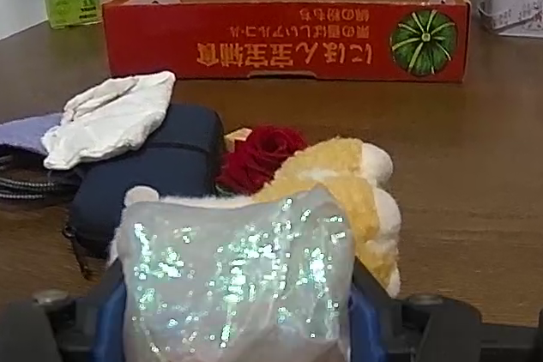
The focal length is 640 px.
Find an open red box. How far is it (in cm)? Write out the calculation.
Pixel: (289, 33)
Opposite edges: (103, 19), (470, 26)
Span in pixels = sqrt((470 - 103)^2 + (26 - 19)^2) = 367 px
Physical span ≈ 32.3 cm
Distance = focal length * physical span / span in pixels = 640 * 32.3 / 367 = 56.3 cm
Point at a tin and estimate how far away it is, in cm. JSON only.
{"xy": [529, 8], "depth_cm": 67.5}
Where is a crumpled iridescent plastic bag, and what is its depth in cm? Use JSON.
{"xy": [237, 316], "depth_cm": 11.0}
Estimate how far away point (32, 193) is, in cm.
35.3
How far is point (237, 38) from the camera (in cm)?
55.1
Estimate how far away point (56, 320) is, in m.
0.096
